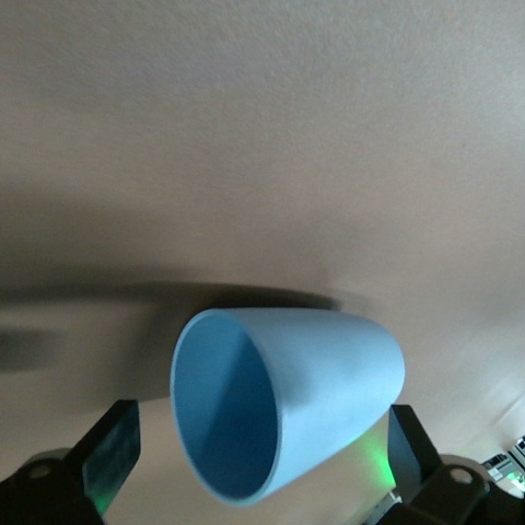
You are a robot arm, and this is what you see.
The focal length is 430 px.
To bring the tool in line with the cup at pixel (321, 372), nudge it right.
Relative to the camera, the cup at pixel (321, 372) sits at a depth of 16.6cm.
